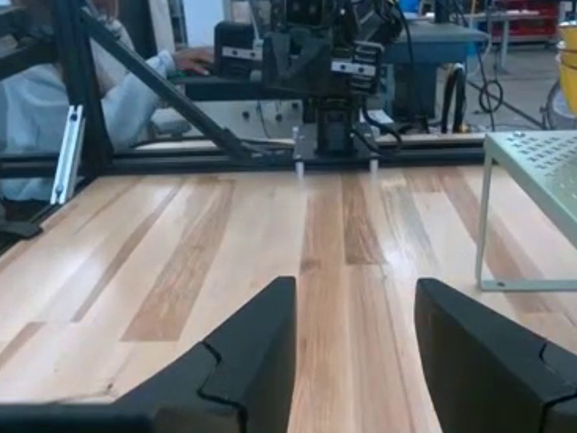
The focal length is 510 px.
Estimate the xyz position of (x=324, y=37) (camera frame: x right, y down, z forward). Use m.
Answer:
(0.040, -0.195, 0.551)

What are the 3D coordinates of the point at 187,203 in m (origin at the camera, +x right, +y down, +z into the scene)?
(-0.127, -0.016, 0.655)

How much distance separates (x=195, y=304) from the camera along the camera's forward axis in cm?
43.8

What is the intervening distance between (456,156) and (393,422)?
517 mm

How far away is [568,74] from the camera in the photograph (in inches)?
12.66

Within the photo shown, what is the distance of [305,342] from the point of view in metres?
0.381

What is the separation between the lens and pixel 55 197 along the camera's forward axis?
0.685 meters

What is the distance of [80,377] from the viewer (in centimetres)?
36.2

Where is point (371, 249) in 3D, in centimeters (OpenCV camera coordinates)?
(8.4, 3.3, 51.0)

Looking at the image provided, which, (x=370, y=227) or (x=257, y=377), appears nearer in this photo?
(x=257, y=377)

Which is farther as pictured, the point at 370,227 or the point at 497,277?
the point at 370,227

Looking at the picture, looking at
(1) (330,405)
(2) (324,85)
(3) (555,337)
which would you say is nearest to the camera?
(1) (330,405)

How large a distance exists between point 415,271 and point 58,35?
0.574 m

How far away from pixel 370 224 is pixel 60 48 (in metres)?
0.492

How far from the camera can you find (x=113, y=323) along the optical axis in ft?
1.373

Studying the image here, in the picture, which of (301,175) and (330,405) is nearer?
(330,405)

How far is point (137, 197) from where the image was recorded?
0.690m

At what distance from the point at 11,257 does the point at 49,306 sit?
129mm

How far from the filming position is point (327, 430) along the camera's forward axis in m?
0.302

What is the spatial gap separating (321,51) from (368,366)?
1.093 feet

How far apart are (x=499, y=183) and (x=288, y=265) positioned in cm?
33.9

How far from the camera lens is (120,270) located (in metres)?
0.503

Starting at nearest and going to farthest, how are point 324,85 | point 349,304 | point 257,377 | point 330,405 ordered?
point 257,377, point 330,405, point 349,304, point 324,85
